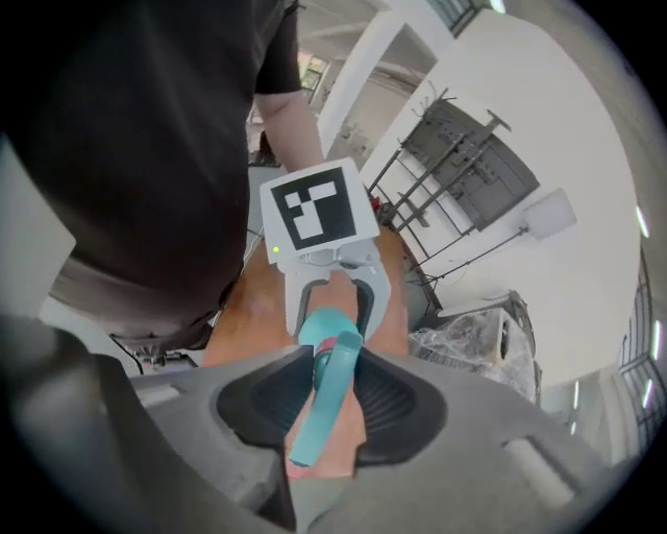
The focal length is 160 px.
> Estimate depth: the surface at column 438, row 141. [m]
1.022 metres.
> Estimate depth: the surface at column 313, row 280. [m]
0.162 metres.
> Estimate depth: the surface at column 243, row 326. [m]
0.330 metres.
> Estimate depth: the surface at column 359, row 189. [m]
0.100 metres.
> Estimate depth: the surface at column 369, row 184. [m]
2.163 metres.
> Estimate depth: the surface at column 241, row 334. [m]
0.320 metres.
